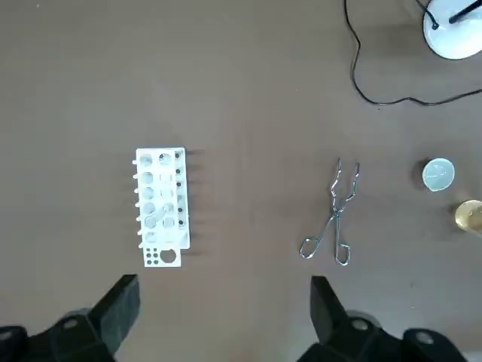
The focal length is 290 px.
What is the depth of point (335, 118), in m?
0.599
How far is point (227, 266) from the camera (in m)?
0.655
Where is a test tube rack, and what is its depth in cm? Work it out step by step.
Location: (160, 207)
Edges: (158, 148), (165, 266)
Apparent size = √((165 - 158)² + (266 - 148)²) = 118 px
True size ≈ 22.1 cm
Depth = focal length × true size / apparent size = 290 × 22.1 / 118 = 54.3 cm
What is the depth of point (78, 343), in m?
0.083
